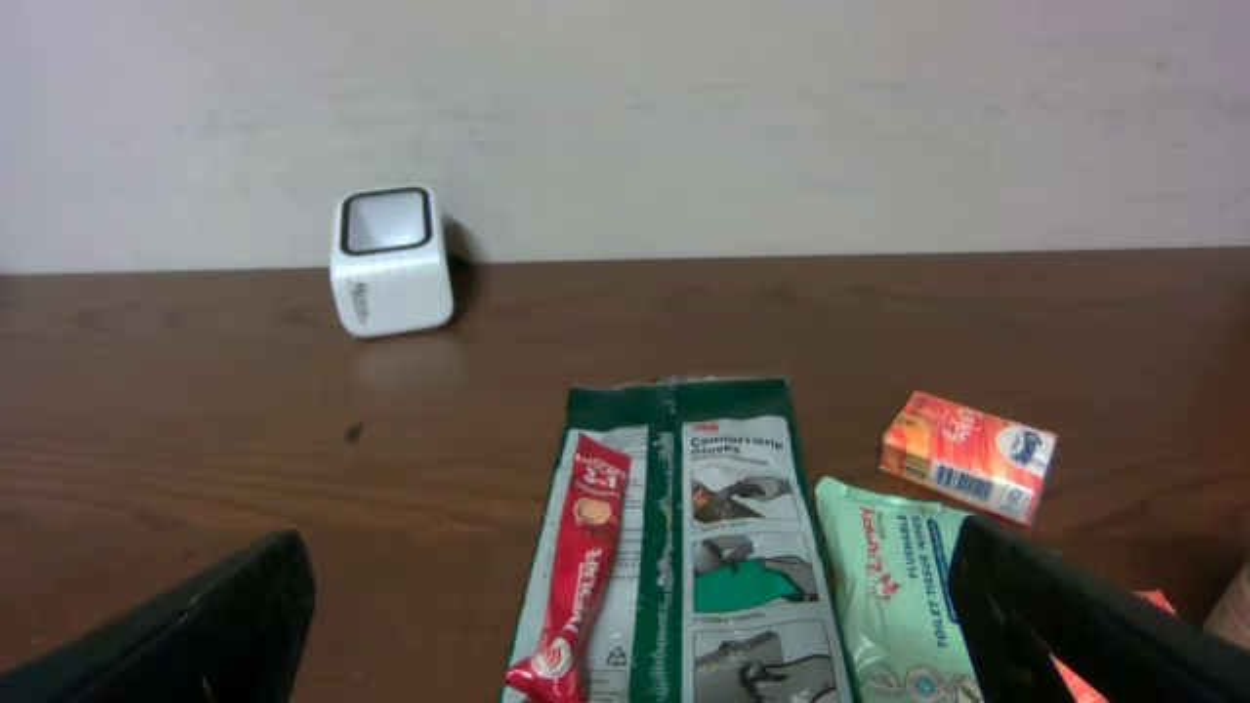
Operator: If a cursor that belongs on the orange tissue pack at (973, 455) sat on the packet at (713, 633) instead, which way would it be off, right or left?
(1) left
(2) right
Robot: (1) left
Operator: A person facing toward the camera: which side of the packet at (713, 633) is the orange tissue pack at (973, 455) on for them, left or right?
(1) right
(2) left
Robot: (2) left
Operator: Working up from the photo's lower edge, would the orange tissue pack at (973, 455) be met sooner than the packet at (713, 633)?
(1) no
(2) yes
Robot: (1) no
